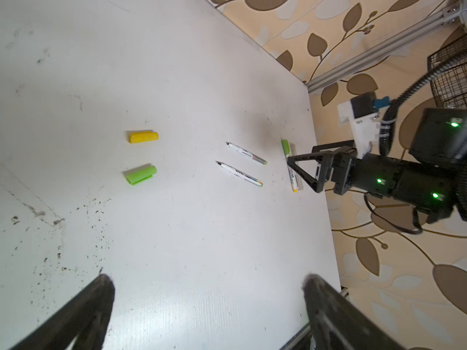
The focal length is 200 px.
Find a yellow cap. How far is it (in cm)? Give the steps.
Position in the image: (144, 136)
Edges: (129, 138), (158, 135)
Span in the image = √((158 − 129)² + (138 − 135)²) = 29 px
True span ≈ 4.1 cm
Distance = focal length × true span ÷ span in the image = 200 × 4.1 ÷ 29 = 28.3 cm
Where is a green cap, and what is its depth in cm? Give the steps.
Position in the image: (135, 178)
Edges: (128, 181), (156, 170)
Span in the image = √((156 − 128)² + (181 − 170)²) = 30 px
True span ≈ 4.0 cm
Distance = focal length × true span ÷ span in the image = 200 × 4.0 ÷ 30 = 26.7 cm
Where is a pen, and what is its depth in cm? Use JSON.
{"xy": [238, 148], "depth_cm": 41.6}
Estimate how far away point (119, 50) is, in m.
0.28
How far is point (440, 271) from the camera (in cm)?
53.1
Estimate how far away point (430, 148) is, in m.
0.25
